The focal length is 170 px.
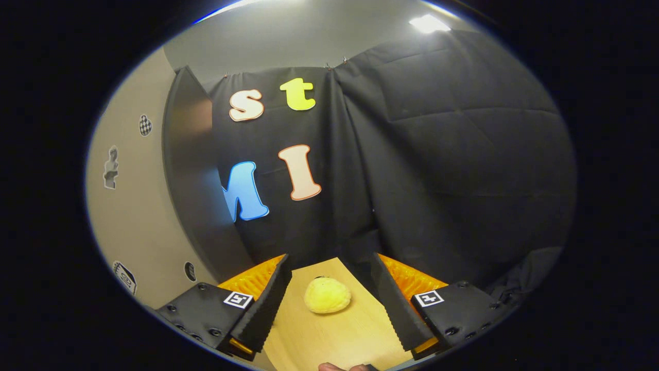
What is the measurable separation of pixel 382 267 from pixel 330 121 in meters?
0.922

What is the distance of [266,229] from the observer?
735 mm

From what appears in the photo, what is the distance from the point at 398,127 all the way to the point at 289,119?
1.843 feet

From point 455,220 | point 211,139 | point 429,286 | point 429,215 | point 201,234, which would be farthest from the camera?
point 429,215

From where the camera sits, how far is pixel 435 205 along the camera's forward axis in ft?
1.847

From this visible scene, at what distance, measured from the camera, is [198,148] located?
326 mm

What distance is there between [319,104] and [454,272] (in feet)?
4.074

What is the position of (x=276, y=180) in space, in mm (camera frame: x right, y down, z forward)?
(-263, -52, 766)

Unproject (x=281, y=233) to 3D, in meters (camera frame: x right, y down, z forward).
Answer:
(-0.244, 0.248, 0.768)

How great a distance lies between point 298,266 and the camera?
0.798 meters

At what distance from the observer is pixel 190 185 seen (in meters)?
0.266

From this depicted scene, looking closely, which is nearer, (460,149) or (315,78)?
(460,149)

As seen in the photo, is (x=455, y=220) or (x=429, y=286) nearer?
(x=429, y=286)

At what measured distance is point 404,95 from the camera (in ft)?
1.833

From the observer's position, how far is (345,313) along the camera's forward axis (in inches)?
16.33

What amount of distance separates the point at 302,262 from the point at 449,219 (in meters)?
0.757

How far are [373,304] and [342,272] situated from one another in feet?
0.795

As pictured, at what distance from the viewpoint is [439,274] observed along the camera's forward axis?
1.808 ft

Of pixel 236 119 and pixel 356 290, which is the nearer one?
pixel 356 290

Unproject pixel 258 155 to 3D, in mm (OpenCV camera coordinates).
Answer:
(-347, -184, 728)

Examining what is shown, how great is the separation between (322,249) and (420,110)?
0.909 m

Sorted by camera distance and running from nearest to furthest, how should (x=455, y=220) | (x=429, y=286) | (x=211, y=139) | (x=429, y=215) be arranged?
(x=429, y=286)
(x=211, y=139)
(x=455, y=220)
(x=429, y=215)

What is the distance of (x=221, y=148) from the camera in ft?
2.059
